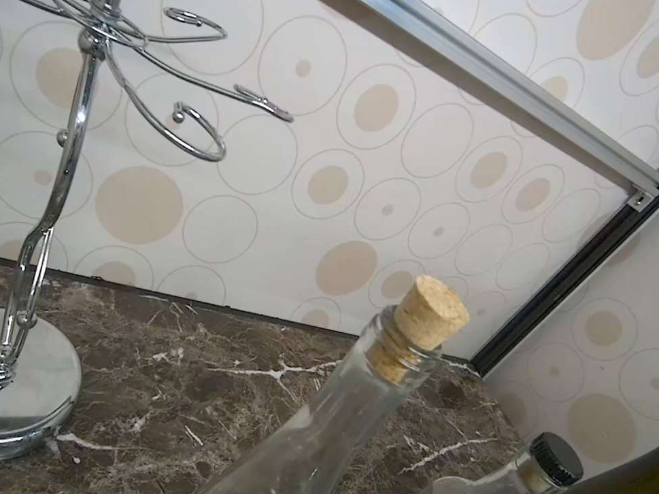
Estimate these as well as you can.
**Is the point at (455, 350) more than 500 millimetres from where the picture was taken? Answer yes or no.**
Yes

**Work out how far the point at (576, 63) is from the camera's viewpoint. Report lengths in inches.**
It's roughly 25.6 inches from the lens.

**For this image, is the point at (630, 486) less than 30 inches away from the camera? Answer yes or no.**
Yes

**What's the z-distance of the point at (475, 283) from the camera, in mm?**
Somewhere near 869 millimetres.

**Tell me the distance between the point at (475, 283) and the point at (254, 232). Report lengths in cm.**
My estimate is 44.3 centimetres.

